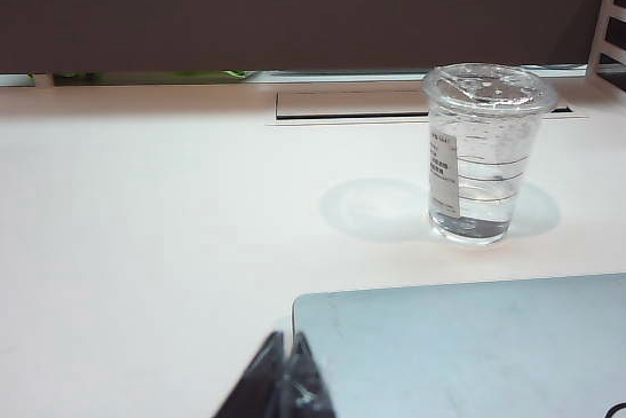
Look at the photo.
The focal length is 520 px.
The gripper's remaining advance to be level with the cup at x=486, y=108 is 9.8 in.
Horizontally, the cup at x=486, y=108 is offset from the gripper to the right.
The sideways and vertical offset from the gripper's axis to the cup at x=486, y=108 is 4.2 in right and 2.6 in down.
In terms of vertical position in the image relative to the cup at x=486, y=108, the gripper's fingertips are further down.
